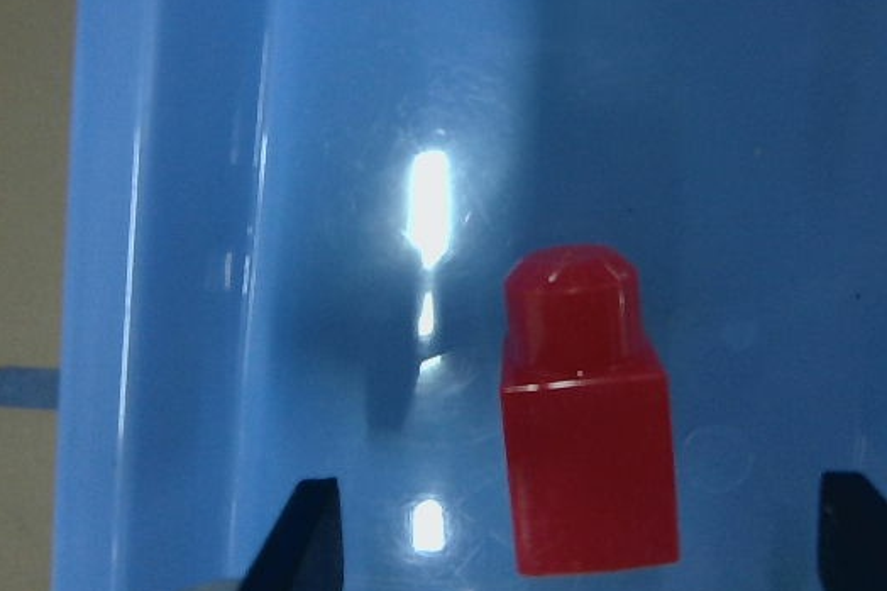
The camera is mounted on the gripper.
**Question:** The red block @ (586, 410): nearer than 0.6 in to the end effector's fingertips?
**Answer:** No

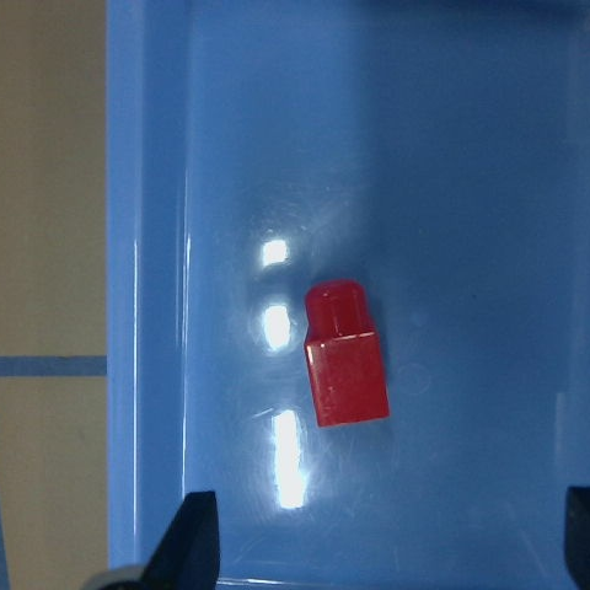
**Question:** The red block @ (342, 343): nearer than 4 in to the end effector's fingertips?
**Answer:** Yes

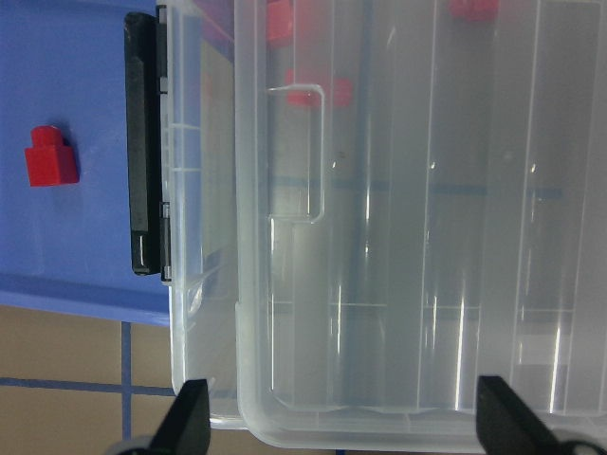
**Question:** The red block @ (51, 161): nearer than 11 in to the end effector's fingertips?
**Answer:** No

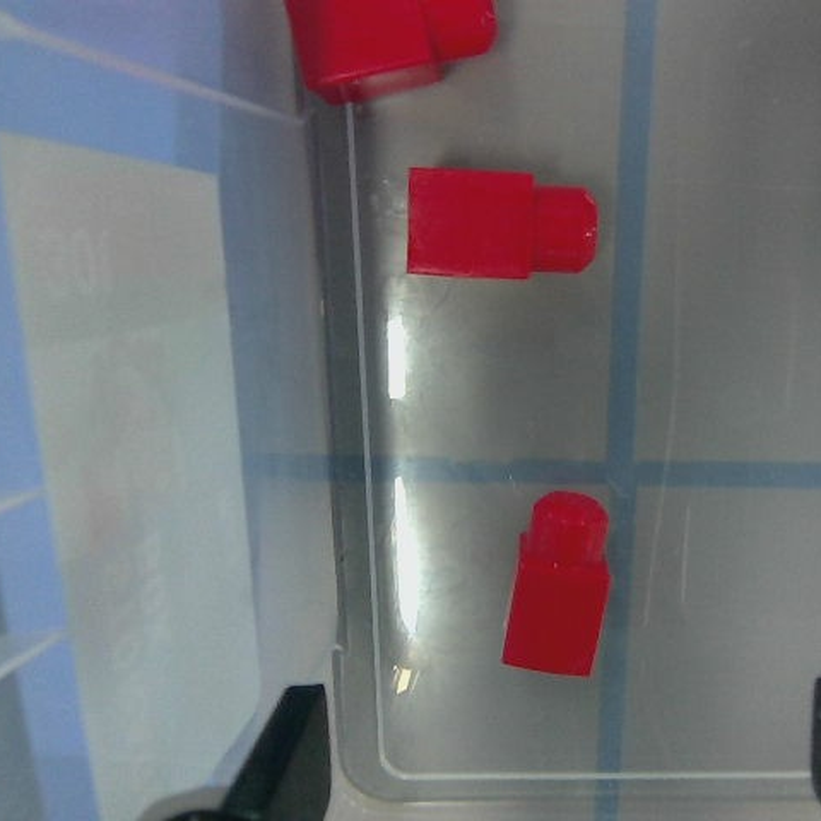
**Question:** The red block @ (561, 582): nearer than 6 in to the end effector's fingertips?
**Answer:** Yes

